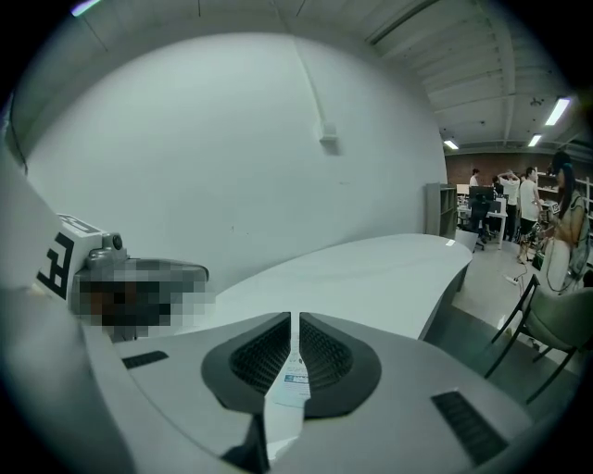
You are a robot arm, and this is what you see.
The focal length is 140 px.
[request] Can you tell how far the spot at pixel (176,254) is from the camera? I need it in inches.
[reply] 19.5 inches
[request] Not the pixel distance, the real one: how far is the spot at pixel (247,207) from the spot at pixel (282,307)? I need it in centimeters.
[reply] 41.1 centimeters
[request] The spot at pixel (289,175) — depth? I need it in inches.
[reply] 23.1 inches
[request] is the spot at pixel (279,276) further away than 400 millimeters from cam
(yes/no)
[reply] yes
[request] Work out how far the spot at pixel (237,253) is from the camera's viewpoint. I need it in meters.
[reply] 0.585 meters
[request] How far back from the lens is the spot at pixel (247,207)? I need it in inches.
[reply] 22.1 inches
